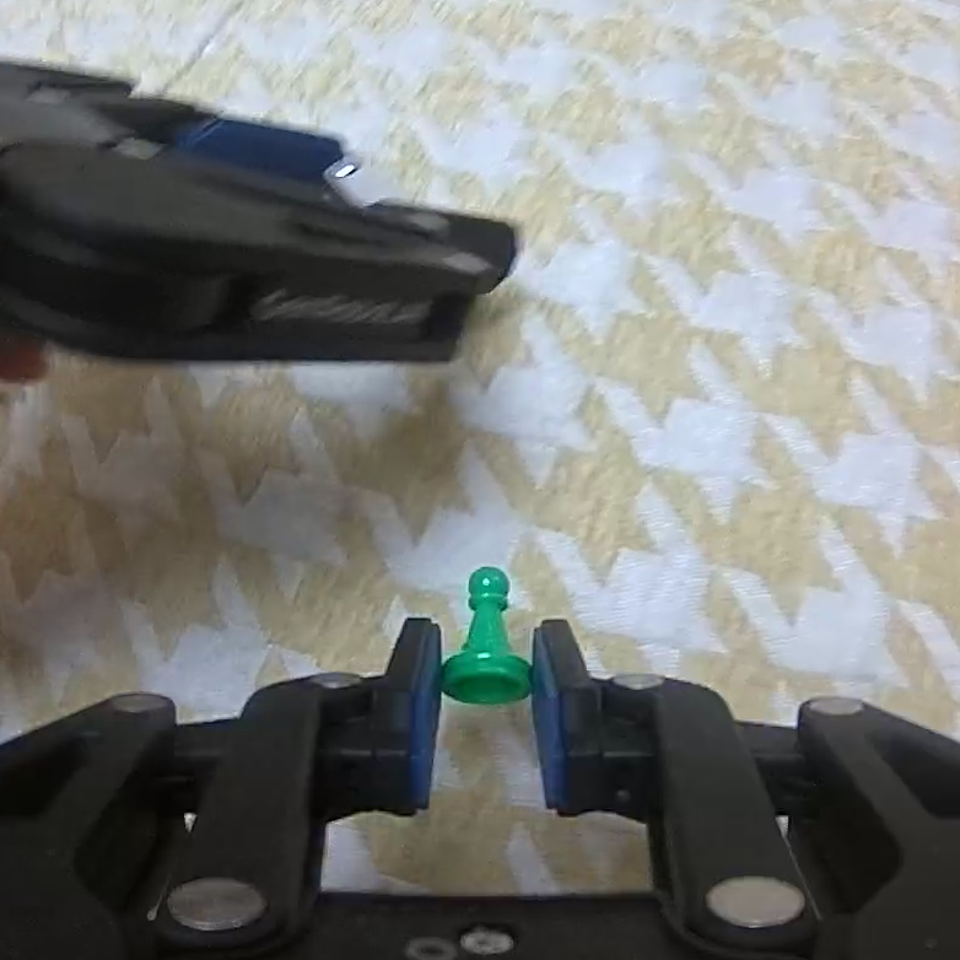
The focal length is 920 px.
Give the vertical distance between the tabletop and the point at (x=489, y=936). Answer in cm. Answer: Approx. 13.3cm
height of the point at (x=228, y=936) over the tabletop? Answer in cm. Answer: Approx. 13.7cm
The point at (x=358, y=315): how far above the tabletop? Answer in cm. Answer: Approx. 8.0cm
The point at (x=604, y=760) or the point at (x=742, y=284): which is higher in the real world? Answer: The point at (x=604, y=760)
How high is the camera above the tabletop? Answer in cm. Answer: Approx. 19.7cm
